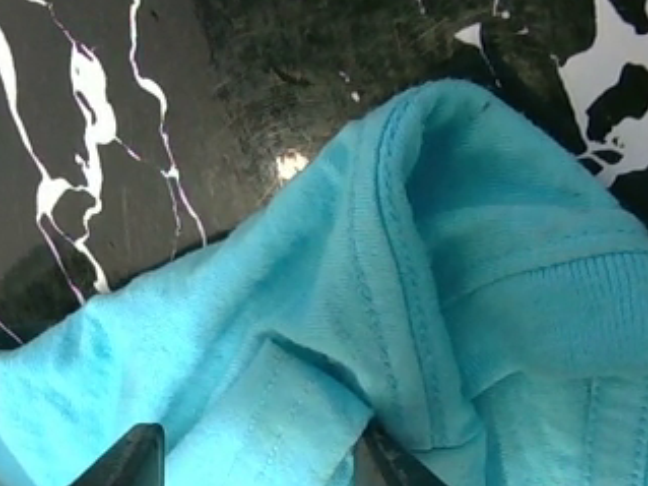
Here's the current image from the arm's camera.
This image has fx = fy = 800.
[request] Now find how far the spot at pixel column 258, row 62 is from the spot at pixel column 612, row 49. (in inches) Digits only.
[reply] 2.3
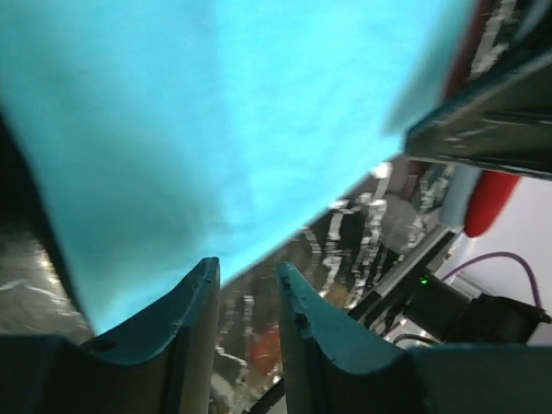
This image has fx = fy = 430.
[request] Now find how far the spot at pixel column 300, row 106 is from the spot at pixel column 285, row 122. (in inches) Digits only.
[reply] 0.3
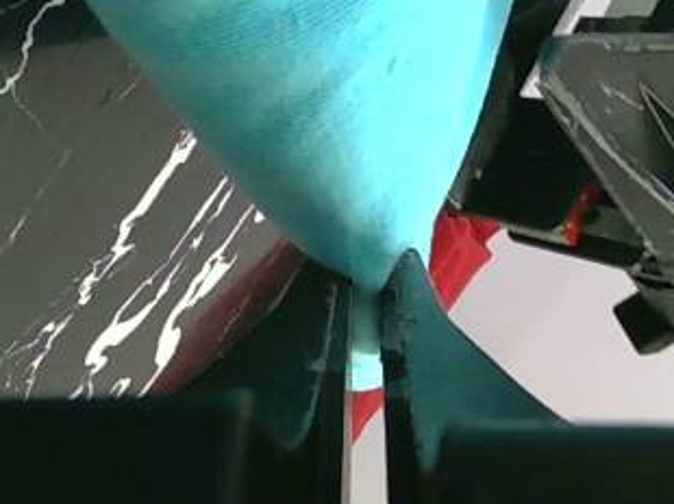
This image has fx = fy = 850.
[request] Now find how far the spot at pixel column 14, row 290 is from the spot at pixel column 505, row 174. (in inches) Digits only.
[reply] 6.5
